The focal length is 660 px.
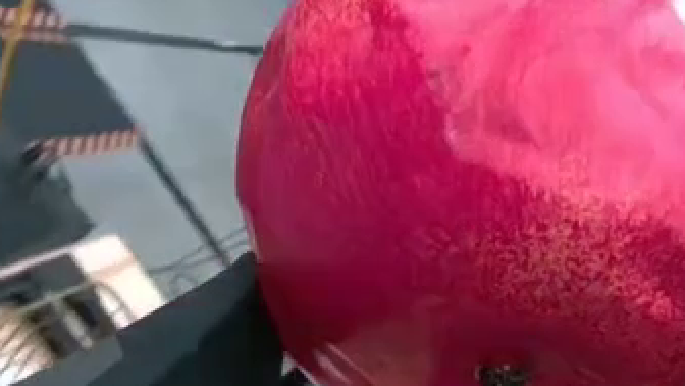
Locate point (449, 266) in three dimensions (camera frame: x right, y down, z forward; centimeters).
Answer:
(1.2, 0.8, 7.5)

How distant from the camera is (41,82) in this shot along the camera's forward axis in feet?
7.83

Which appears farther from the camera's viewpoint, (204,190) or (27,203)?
(204,190)

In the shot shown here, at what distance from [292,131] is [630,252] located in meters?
0.04

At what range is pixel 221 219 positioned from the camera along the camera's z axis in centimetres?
275.4

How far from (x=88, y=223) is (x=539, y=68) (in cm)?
127.4

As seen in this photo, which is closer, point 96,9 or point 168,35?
point 96,9

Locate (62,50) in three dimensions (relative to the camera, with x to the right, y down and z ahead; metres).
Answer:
(-1.035, -0.537, 2.602)

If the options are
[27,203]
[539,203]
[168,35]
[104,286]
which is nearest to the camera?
[539,203]

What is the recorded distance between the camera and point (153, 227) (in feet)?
7.85

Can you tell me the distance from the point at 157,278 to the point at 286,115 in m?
2.27

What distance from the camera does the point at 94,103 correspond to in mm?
2563

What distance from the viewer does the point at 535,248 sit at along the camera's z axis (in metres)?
0.07

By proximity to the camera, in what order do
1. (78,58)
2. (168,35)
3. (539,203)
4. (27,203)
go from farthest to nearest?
1. (168,35)
2. (78,58)
3. (27,203)
4. (539,203)

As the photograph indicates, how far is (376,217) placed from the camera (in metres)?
0.08

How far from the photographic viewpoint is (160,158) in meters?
2.68

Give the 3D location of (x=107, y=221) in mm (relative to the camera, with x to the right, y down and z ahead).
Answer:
(-738, 88, 2222)

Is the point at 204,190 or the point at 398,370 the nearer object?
the point at 398,370

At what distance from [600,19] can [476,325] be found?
0.129ft

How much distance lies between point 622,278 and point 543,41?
2.9cm

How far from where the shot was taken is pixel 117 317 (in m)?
0.76

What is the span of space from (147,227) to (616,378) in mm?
2396

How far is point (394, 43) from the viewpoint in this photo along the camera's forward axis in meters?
0.08
